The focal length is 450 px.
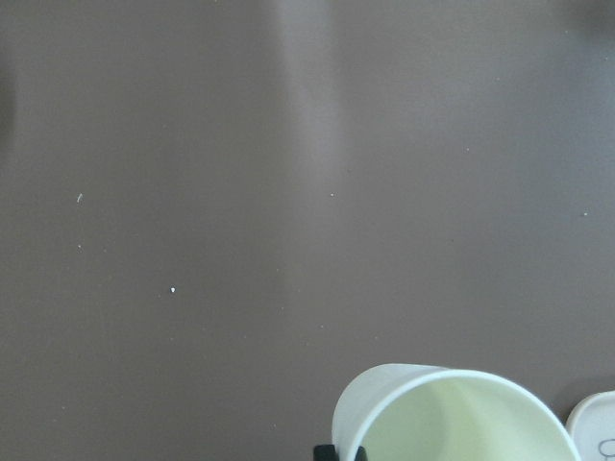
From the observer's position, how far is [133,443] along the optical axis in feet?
1.015

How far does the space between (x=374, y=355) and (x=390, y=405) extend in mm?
106

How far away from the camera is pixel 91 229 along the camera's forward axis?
333 mm

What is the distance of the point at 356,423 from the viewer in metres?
0.185

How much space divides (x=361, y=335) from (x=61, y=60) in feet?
1.044

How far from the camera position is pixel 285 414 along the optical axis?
318 mm

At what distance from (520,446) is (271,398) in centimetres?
17.3

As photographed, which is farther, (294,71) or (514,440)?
(294,71)

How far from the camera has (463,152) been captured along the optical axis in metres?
0.360

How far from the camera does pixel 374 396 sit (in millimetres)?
203

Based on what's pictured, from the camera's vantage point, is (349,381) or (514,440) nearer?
(514,440)

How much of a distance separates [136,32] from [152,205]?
14.5 cm

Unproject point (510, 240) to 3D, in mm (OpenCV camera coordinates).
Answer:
(158, 6, 349)

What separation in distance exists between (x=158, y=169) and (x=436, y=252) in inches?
8.80

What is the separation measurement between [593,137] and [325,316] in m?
0.266

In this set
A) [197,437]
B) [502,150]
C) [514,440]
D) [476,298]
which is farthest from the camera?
[502,150]

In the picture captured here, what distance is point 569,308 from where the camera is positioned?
343 millimetres

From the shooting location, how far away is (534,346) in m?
0.336

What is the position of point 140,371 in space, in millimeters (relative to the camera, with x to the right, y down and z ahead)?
(-119, 98, 318)

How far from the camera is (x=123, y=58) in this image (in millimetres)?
357

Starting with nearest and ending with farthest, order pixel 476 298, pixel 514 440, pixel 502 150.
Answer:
pixel 514 440
pixel 476 298
pixel 502 150

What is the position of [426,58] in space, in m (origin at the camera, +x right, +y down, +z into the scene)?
(0.098, -0.146, 0.372)

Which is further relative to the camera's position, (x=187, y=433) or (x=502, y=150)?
(x=502, y=150)
